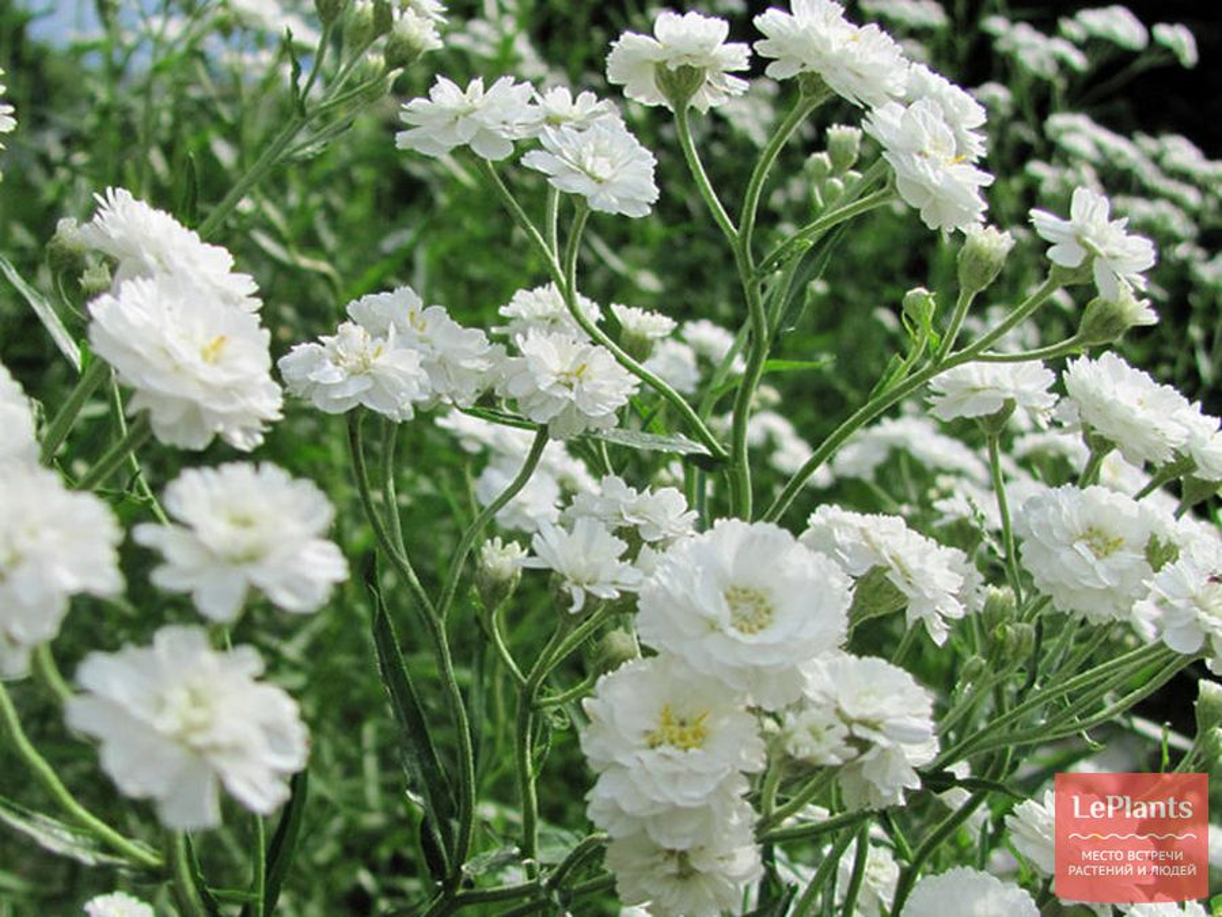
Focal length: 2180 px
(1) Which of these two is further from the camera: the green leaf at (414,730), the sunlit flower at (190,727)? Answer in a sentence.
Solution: That would be the green leaf.
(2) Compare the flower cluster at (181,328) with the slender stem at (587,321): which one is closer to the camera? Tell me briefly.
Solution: Should be the flower cluster.
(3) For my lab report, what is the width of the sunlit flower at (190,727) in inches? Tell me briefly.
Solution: Around 0.6 in, I'd say.
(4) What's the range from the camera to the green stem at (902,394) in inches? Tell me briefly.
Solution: 8.3 in from the camera.
